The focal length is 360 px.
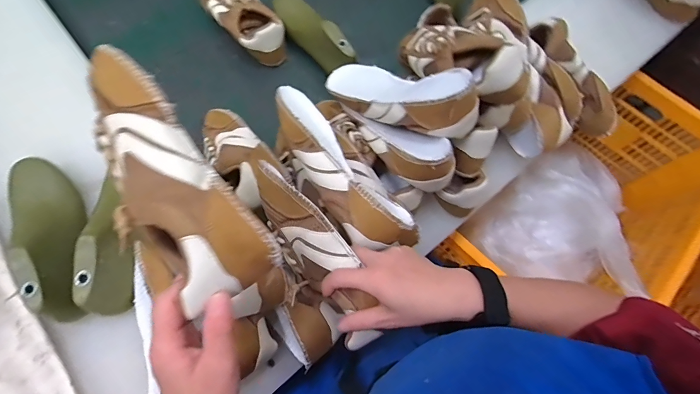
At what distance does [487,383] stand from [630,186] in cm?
106.3

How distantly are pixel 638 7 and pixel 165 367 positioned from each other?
1028 mm

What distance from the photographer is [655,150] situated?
0.918m

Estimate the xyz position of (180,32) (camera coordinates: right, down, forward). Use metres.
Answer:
(-0.327, -0.318, 0.702)

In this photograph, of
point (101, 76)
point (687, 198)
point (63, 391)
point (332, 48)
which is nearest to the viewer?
point (101, 76)

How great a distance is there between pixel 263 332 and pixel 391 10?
671mm

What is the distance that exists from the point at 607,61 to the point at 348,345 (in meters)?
0.916

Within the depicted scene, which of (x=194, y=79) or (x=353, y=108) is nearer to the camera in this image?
(x=353, y=108)

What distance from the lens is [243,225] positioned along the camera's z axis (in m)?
0.261

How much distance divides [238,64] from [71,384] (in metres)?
0.560

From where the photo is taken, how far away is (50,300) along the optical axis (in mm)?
425

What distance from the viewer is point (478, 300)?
327 millimetres

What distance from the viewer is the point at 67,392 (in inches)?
17.49

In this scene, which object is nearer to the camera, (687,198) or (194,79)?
(194,79)

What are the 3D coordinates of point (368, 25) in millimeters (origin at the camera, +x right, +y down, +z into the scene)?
(39, -353, 746)

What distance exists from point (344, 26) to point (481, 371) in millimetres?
700

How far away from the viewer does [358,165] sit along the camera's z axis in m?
0.476

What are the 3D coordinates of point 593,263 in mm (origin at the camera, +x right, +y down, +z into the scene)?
(480, 131, 710)

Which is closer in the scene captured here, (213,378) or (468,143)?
(213,378)

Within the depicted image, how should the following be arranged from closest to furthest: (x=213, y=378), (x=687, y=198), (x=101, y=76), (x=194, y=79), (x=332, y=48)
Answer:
(x=213, y=378) < (x=101, y=76) < (x=332, y=48) < (x=194, y=79) < (x=687, y=198)

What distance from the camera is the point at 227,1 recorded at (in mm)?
657

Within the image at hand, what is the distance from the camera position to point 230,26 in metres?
0.653

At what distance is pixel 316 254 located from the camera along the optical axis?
37.4 cm
